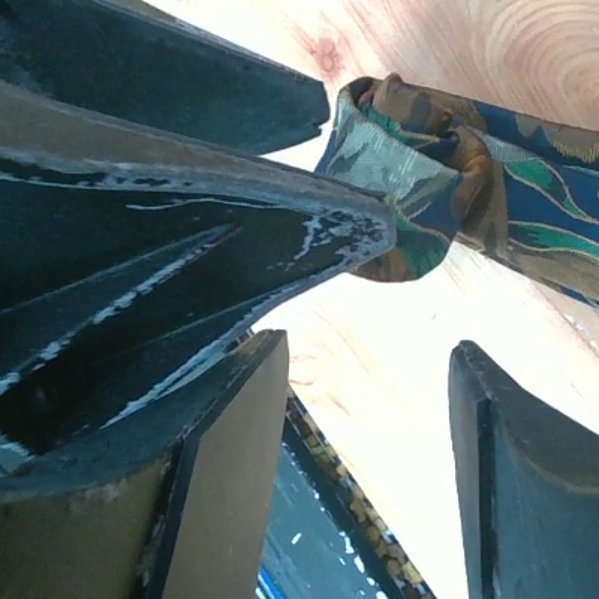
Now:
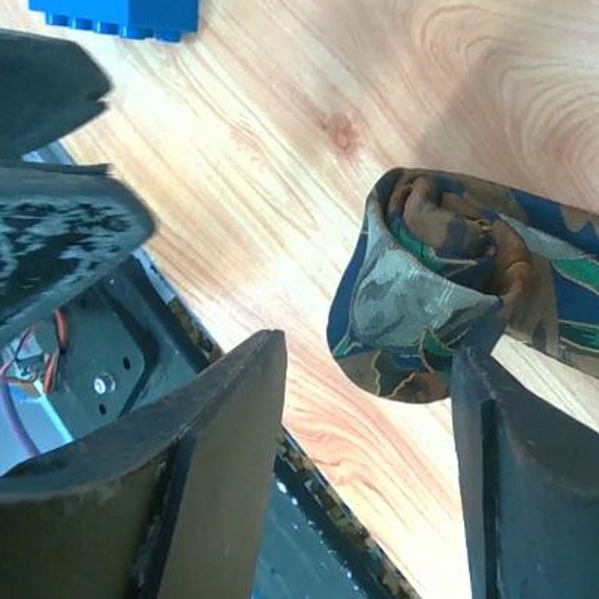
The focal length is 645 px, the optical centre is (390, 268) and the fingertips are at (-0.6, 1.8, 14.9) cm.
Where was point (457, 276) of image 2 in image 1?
[421, 149]
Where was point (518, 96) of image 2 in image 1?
[484, 12]
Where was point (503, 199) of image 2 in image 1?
[466, 111]
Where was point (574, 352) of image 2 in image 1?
[520, 253]
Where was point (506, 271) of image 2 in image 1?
[467, 159]
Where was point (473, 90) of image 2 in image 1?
[445, 9]
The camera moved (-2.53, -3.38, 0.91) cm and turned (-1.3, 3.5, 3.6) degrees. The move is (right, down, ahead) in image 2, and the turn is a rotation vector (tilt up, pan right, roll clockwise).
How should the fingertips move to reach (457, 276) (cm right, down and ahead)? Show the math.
Match in image 1: (421, 149)
Lens distortion: small
Without the rotation = (421, 149) rotated by (1.3, -3.5, -3.6) degrees = (374, 133)
Parallax in y = 133 - 276 = -143 px
Pixels from centre = 133 - 268 = -135 px
Depth = (focal length · move down - pixels from centre · move ahead) / parallax = (645 · (-3.38) - (-135) · 0.91) / (-143) = (-2180.1 - (-122.85)) / (-143) = -2057.25 / (-143) = 14.4 cm
Right of the camera = (x - centre x) · depth / focal length = (457 - 390) · 14.4 / 645 = 1.5 cm
Down from the camera = (y - centre y) · depth / focal length = (276 - 268) · 14.4 / 645 = 0.2 cm
Offset = (right, down, depth) - fingertips = (1.5, 0.2, 14.4) - (-0.6, 1.8, 14.9) = (2.1, -1.6, -0.5) cm
Is that point where the fingertips would close? maybe
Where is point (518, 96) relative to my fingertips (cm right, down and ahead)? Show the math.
Match in image 1: (484, 12)
Lens distortion: small
Without the rotation = (484, 12) rotated by (1.3, -3.5, -3.6) degrees = (428, -8)
Parallax in y = -8 - 96 = -104 px
Pixels from centre = -8 - 268 = -276 px
Depth = (focal length · move down - pixels from centre · move ahead) / parallax = (645 · (-3.38) - (-276) · 0.91) / (-104) = (-2180.1 - (-251.16)) / (-104) = -1928.94 / (-104) = 18.5 cm
Right of the camera = (x - centre x) · depth / focal length = (518 - 390) · 18.5 / 645 = 3.7 cm
Down from the camera = (y - centre y) · depth / focal length = (96 - 268) · 18.5 / 645 = -4.9 cm
Offset = (right, down, depth) - fingertips = (3.7, -4.9, 18.5) - (-0.6, 1.8, 14.9) = (4.3, -6.7, 3.6) cm
Is that point where the fingertips would close? no
